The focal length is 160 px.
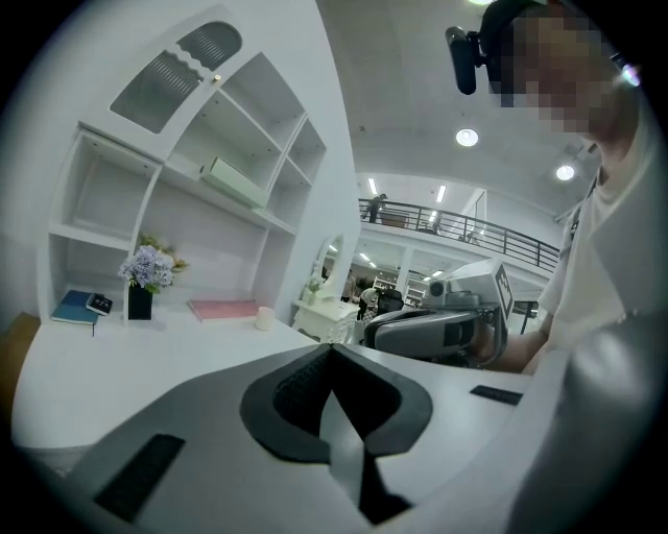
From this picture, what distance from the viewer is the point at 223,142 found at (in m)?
0.545

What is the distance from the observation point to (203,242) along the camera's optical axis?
25.05 inches

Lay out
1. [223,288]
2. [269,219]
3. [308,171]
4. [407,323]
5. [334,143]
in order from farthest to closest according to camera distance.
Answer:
[334,143]
[308,171]
[223,288]
[269,219]
[407,323]

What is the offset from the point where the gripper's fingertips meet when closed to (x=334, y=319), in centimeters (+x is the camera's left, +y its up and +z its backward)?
(-3.1, -38.0, -115.6)

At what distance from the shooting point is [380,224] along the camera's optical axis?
4.238 metres

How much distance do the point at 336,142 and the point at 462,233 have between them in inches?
165.49

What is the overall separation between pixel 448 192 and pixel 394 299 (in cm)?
417.9

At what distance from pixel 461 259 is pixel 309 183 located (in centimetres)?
426.6

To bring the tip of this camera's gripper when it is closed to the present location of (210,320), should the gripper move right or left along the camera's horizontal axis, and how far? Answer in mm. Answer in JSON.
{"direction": "left", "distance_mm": 507}

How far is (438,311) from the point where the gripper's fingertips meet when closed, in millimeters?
113

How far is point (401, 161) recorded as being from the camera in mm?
3971

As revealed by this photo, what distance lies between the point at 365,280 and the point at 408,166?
12.488 feet

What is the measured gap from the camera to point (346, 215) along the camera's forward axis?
192.2 centimetres

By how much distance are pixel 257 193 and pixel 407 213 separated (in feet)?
15.110

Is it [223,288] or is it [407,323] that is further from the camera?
[223,288]

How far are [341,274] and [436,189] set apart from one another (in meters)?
4.506

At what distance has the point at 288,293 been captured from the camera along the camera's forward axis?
1.338m

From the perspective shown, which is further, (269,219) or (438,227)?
(438,227)

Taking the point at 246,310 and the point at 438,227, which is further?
the point at 438,227

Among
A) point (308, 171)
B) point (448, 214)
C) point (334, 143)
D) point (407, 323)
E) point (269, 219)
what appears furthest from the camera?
point (448, 214)

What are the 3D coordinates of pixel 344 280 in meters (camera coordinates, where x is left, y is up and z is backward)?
(-0.244, -0.205, -2.525)

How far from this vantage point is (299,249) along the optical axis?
1.304 metres

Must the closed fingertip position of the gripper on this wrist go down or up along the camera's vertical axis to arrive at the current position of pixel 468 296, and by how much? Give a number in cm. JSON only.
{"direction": "up", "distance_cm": 2.3}

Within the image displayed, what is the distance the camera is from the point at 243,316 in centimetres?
70.5

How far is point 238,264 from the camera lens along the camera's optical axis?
848mm

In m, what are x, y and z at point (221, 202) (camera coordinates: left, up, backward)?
(0.466, 0.280, -0.577)

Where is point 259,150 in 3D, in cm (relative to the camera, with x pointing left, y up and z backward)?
(33.8, 56.4, -62.1)
